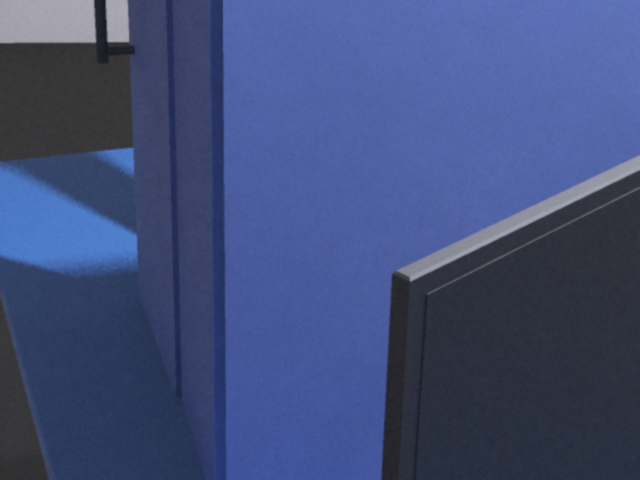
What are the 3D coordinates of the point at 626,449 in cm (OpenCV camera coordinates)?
(13.6, 9.3, 63.3)

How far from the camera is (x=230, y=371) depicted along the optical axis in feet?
3.646

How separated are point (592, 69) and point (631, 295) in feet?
1.689

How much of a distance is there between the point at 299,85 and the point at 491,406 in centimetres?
52.0

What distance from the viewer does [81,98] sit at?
13.957 ft

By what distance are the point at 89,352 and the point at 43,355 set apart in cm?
4.4

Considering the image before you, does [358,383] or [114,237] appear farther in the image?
[114,237]

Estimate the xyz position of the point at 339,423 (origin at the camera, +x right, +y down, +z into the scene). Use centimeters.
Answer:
(1.6, 15.0, 116.0)

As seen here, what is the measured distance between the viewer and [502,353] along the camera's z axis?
52.7 cm

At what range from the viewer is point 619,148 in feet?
3.640

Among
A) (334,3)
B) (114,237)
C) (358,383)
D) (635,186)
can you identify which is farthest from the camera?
(114,237)

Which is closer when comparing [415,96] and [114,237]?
[415,96]

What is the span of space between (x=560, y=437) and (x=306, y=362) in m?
0.553

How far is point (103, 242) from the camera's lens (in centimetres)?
159.9

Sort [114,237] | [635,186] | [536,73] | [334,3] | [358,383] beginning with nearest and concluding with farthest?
[635,186]
[334,3]
[536,73]
[358,383]
[114,237]

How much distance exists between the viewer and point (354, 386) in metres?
1.147

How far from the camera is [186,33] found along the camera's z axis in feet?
3.571

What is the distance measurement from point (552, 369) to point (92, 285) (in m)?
1.007

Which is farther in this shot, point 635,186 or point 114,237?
point 114,237

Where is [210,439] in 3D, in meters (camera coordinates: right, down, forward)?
(-0.089, 0.163, 1.161)

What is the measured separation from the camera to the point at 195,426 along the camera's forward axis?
1.242 meters

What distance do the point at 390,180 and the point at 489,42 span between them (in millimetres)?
126

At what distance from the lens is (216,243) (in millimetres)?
1062
